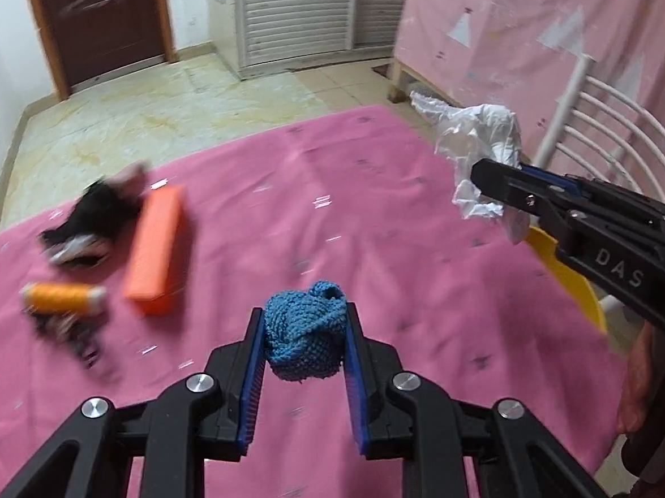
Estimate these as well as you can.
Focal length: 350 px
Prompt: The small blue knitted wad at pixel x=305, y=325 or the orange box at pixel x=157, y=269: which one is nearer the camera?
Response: the small blue knitted wad

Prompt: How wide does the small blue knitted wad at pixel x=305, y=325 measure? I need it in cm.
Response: 2.5 cm

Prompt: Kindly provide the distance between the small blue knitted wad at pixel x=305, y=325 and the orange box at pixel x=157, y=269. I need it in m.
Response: 0.126 m

